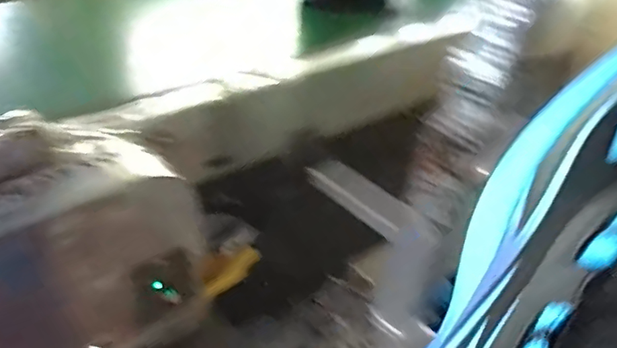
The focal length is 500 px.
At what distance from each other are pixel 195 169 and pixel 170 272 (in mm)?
125

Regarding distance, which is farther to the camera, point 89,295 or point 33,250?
point 89,295

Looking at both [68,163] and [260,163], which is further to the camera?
[260,163]

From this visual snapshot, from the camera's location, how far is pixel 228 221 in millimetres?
584

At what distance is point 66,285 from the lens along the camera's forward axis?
377mm

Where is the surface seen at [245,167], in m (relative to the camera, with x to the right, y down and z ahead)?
(-0.073, -0.006, 0.565)

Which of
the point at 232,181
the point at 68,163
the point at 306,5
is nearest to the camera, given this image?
the point at 68,163

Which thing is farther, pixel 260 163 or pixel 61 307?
pixel 260 163

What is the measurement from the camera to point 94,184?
365 mm

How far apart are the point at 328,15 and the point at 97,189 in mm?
549

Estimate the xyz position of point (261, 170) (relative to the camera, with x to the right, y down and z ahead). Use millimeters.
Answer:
(-56, -3, 576)

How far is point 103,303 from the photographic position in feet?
1.35

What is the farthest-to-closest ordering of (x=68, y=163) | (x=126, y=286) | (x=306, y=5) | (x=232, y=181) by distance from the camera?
(x=306, y=5) > (x=232, y=181) > (x=126, y=286) > (x=68, y=163)

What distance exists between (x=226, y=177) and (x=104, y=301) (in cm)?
20.1

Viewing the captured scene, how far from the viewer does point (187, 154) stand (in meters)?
0.51

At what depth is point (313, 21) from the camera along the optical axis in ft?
2.69

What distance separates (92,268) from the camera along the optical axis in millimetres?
387

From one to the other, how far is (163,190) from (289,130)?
0.21m

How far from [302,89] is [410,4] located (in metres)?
0.53

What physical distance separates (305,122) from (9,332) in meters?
0.37

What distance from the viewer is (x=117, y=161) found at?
39.9cm

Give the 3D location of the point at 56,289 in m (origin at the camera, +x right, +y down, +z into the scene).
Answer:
(-0.202, 0.092, 0.371)

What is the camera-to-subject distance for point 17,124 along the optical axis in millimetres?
369
